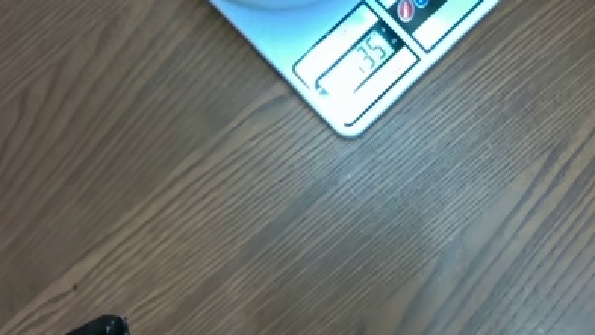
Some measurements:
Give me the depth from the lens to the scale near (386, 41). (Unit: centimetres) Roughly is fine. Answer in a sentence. Judging by eye, the scale near (386, 41) is 32 centimetres from the camera.
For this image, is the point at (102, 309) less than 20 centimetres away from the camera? no
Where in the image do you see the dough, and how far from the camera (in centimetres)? I can't find the dough in this picture.
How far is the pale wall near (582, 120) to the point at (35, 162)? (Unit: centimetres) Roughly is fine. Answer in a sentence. This photo doesn't show any pale wall.
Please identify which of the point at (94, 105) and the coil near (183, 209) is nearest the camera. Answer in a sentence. I can't spot any coil.
